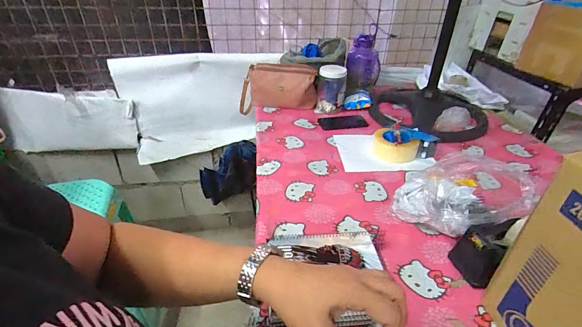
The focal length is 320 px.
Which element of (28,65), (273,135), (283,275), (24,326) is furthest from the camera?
(28,65)

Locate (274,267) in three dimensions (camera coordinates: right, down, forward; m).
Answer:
(-0.016, 0.100, 0.306)

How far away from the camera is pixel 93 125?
120.5 cm

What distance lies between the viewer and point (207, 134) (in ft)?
4.403

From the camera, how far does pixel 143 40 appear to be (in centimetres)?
114.9

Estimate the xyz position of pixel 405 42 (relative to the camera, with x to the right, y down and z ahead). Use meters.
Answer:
(0.495, -0.524, 1.373)

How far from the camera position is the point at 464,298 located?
545mm

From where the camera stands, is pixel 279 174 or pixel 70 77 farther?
pixel 70 77

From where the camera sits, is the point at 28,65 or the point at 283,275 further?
the point at 28,65

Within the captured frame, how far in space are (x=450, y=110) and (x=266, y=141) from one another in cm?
62.5

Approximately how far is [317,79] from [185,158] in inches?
25.71

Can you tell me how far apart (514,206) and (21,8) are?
1.478 metres

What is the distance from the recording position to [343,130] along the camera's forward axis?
41.75 inches

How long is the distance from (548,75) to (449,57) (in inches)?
16.57

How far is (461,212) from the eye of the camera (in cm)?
59.8

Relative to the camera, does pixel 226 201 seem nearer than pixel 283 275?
No

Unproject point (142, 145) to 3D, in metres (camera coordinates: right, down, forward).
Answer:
(-0.597, -0.072, 1.273)

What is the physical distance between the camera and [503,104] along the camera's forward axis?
1226 mm

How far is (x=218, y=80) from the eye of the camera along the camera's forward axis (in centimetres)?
126.5

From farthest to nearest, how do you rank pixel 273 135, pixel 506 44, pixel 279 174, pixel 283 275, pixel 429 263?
pixel 506 44
pixel 273 135
pixel 279 174
pixel 429 263
pixel 283 275

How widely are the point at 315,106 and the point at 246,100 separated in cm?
25.7

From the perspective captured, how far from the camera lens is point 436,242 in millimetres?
654

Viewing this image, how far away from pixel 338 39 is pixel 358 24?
0.633 ft
